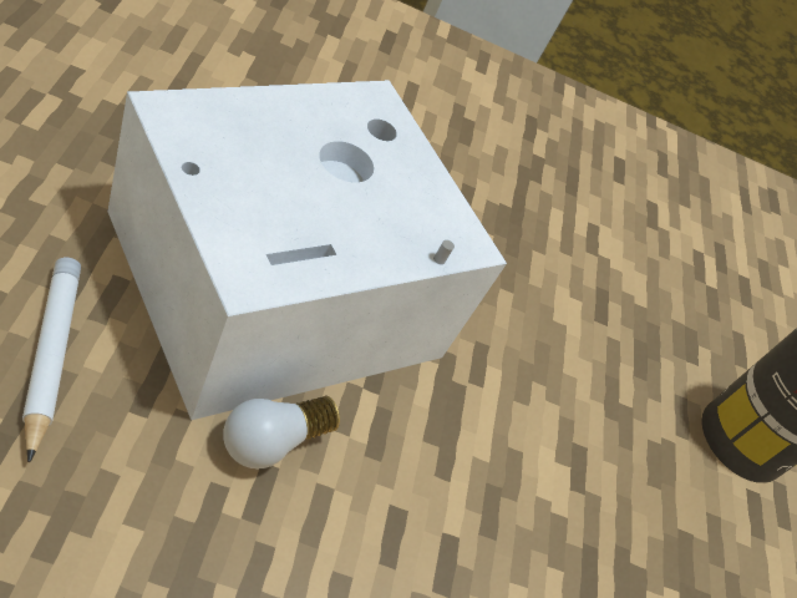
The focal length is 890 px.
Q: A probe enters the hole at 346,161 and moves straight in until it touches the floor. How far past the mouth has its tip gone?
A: ~0.5 in.
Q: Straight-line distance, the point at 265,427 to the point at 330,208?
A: ~3.9 in.
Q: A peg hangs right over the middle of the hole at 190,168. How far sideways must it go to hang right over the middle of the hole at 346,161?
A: ~2.9 in.
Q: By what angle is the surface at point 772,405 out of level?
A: ~90 degrees.
